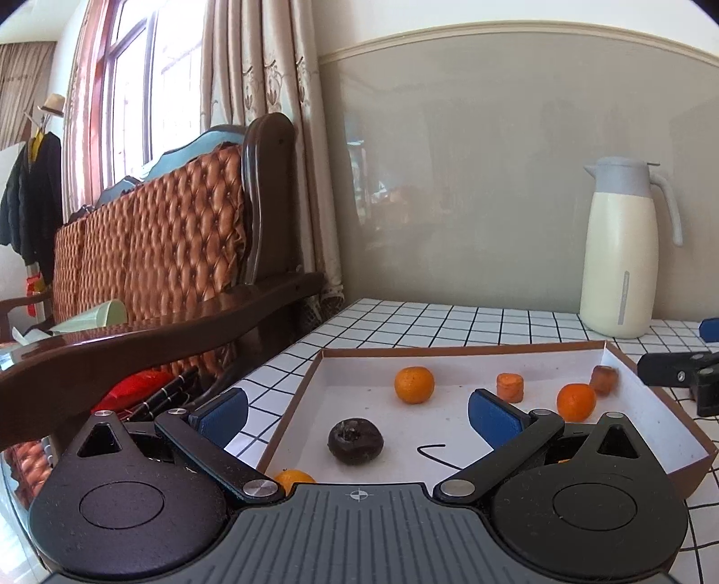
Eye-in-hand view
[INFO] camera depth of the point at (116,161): 1.373 meters
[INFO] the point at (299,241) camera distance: 0.687 meters
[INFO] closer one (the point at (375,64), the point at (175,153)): The point at (375,64)
